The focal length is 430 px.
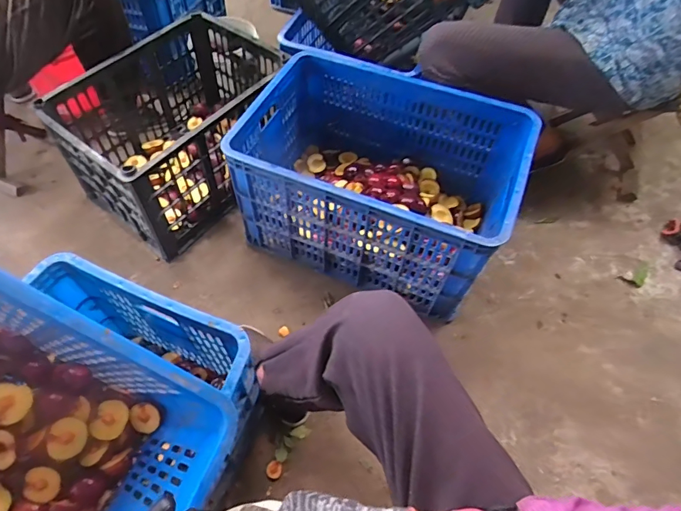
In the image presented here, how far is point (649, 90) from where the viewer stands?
3.094 feet

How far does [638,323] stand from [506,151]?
1.513 ft

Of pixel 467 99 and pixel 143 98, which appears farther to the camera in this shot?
pixel 143 98

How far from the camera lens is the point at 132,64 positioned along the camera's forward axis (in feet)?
3.43

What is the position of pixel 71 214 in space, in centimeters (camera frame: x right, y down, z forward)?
(-69.1, -10.5, 105.3)

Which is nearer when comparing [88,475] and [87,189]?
[88,475]

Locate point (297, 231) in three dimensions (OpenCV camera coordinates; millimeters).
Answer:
(-94, -52, 925)

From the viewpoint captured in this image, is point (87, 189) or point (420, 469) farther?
point (87, 189)

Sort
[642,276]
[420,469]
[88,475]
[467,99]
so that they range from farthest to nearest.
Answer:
[642,276], [467,99], [88,475], [420,469]

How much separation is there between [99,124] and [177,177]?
318 millimetres

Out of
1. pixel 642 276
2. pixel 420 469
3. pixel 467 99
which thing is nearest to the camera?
pixel 420 469

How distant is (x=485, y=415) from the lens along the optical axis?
2.867 feet

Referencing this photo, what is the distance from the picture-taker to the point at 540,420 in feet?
2.85

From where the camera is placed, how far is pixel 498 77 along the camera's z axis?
117.4 cm

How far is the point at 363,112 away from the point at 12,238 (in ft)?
3.07

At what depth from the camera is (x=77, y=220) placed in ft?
3.47

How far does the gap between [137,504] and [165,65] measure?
1.03 meters

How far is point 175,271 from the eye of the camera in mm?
1069

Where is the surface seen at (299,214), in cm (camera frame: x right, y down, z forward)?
(-8.5, -8.4, 87.2)

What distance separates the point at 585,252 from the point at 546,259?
98mm

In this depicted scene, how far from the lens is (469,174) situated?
105.2cm

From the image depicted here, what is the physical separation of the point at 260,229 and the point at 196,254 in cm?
21.8

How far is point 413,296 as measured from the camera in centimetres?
94.0
